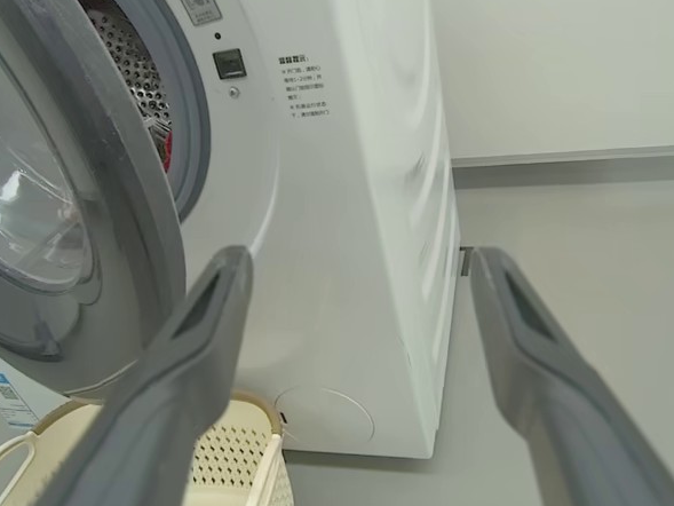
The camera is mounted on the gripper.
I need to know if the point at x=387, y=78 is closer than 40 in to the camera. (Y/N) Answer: Y
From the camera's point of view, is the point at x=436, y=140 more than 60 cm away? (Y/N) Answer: Y
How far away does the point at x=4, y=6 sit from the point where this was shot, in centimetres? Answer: about 24.7 cm
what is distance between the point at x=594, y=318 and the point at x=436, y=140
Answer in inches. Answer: about 12.3 in
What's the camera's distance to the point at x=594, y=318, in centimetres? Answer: about 72.3 cm
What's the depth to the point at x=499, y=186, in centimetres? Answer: about 106.7 cm
